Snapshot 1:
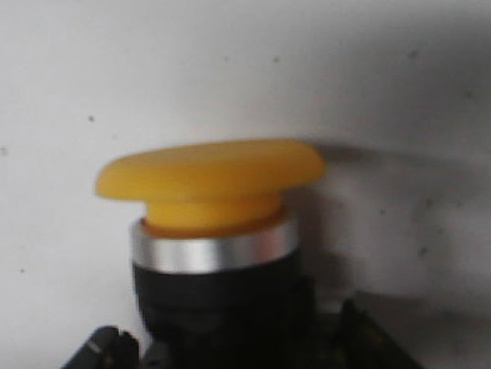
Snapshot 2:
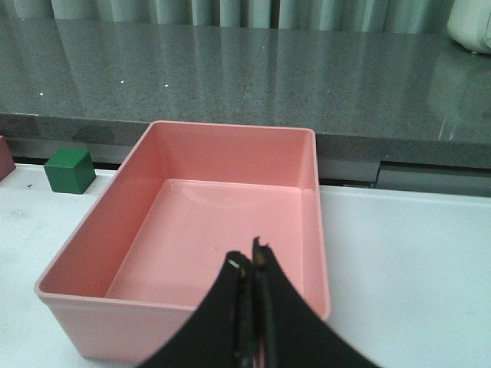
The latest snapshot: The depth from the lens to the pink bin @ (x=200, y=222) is 52 cm.
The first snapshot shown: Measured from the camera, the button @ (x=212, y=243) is 9 cm away.
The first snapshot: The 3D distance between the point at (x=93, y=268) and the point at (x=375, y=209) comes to 6 cm.
